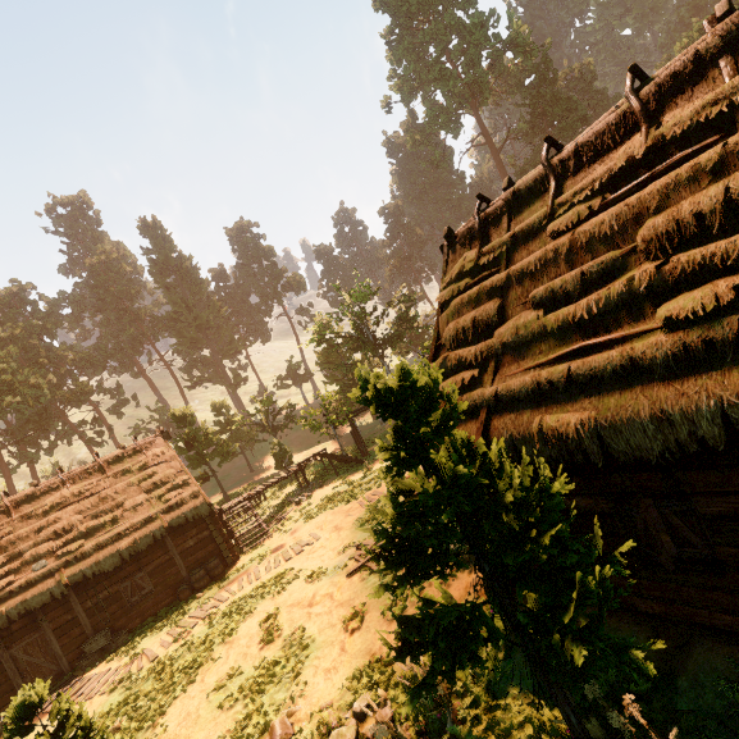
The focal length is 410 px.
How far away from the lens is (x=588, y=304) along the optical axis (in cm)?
642

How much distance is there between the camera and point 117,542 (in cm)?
1806

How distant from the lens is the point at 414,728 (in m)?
7.08

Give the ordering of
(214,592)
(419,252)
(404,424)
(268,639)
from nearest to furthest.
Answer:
1. (404,424)
2. (268,639)
3. (214,592)
4. (419,252)

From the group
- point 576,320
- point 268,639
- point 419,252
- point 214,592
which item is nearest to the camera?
point 576,320

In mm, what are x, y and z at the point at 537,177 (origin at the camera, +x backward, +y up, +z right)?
(-8778, 4024, 3530)

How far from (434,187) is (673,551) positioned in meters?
67.9

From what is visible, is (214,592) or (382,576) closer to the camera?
(382,576)

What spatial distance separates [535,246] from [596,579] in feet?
20.3

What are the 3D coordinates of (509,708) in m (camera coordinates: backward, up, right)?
(-6.71, -5.72, 2.36)

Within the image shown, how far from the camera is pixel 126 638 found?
1660 centimetres

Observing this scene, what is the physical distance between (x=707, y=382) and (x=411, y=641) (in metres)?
4.47

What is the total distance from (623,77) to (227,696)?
97306mm

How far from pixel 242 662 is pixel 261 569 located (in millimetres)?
6114

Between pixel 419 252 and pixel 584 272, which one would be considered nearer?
pixel 584 272

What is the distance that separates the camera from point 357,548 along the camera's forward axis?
573 inches

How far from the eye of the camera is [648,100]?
7013mm

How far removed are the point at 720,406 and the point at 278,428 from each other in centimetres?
3680

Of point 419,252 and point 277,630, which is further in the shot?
point 419,252

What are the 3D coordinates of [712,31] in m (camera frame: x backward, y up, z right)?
(-6.47, 5.15, 5.24)

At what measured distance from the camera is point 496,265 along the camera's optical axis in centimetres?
920

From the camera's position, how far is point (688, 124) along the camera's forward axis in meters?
6.19

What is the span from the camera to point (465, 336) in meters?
9.14
